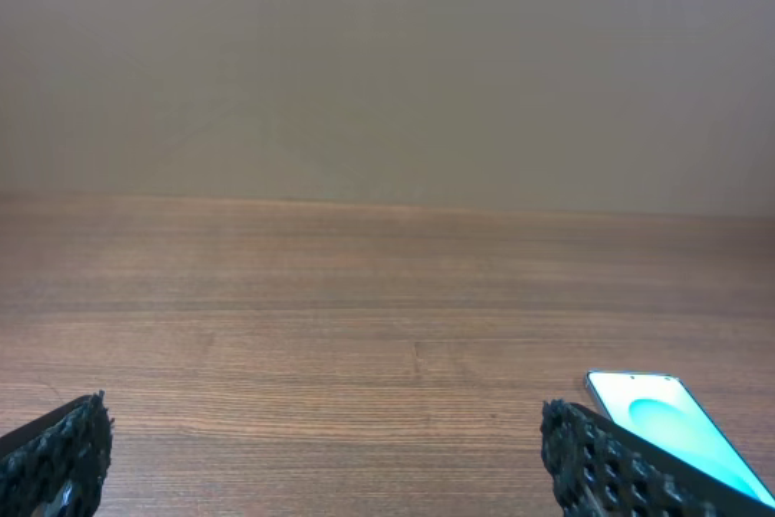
Ignoring sideways offset, the phone at (646, 401) is ahead of the fingertips along the gripper's pointing direction by 179 millimetres.
Laterally, the phone at (646, 401) lies away from the gripper tips by 220 millimetres to the right.
